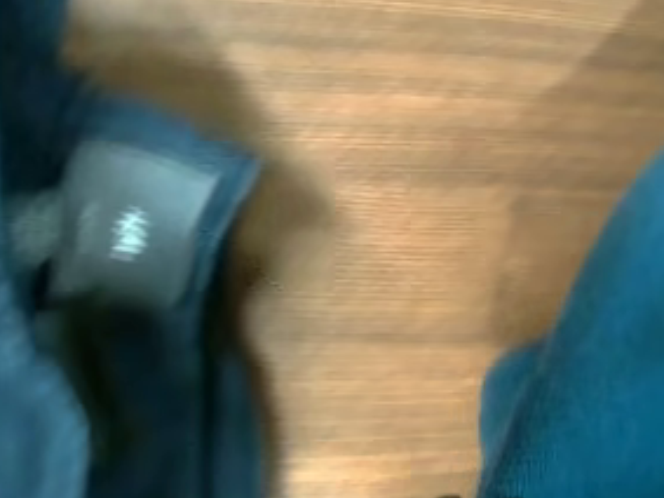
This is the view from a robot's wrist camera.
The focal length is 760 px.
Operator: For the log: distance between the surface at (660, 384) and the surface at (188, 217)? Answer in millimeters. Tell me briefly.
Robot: Close to 160 millimetres.
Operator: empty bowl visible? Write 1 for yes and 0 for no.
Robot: 0
